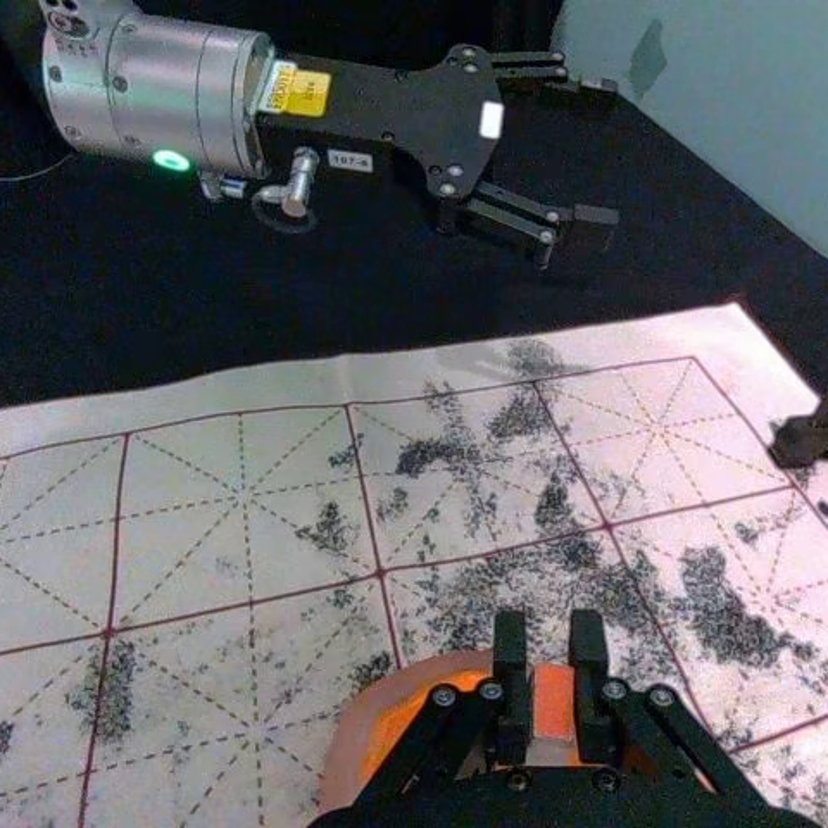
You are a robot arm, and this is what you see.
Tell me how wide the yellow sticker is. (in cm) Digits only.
2.3

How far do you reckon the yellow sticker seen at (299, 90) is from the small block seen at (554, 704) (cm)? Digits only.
24.7

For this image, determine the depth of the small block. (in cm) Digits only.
15.1

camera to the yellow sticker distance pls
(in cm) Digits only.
27.0

